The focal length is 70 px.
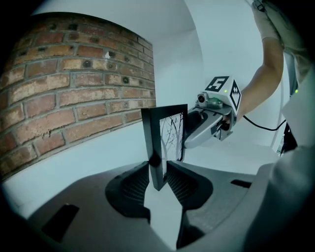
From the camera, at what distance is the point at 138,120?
0.419 meters

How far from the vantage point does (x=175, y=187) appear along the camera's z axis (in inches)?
3.14

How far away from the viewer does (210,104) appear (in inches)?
5.92

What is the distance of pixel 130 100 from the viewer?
35.6 cm

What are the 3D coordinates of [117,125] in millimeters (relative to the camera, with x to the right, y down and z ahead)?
(-186, -2, 315)

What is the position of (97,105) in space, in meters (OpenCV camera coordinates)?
(-0.228, -0.078, 0.231)

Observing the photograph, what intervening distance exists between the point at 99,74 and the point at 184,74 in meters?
0.352

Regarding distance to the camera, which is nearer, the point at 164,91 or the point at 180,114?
the point at 180,114

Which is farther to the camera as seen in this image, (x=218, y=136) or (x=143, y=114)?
(x=218, y=136)

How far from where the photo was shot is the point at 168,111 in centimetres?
10.4

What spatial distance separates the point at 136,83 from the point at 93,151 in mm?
373

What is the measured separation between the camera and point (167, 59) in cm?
29.0

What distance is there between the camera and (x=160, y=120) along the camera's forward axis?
97 millimetres

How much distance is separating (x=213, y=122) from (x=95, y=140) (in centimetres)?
29.3

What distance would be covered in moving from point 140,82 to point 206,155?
0.527 m

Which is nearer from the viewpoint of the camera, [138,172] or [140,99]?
[138,172]

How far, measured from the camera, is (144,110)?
3.35 inches
